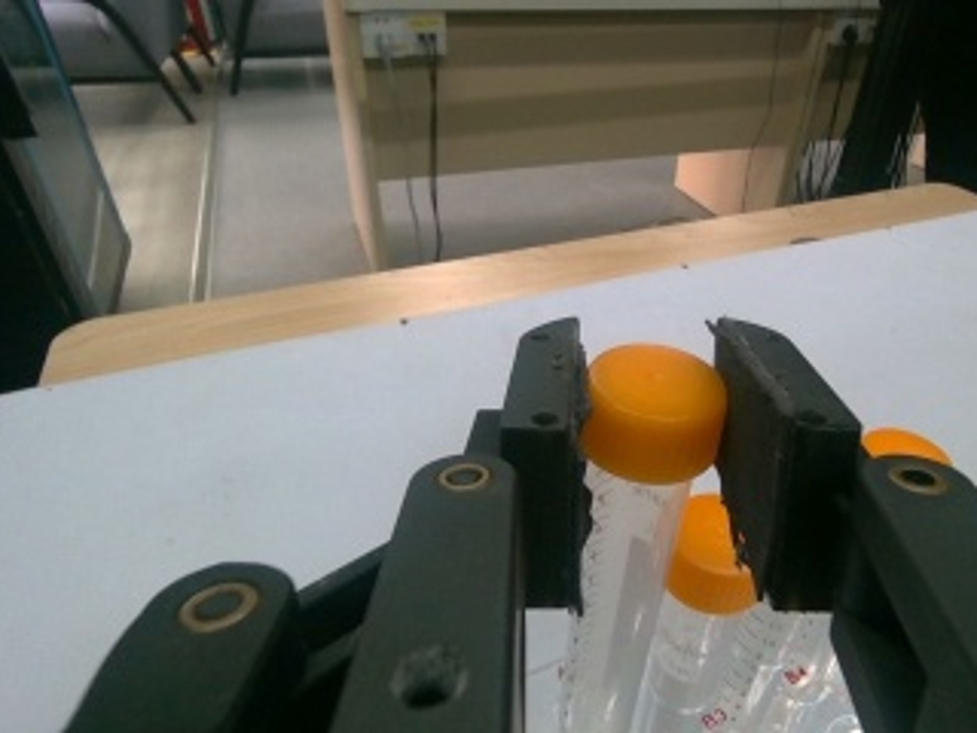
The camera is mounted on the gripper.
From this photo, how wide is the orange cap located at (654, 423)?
about 1.8cm
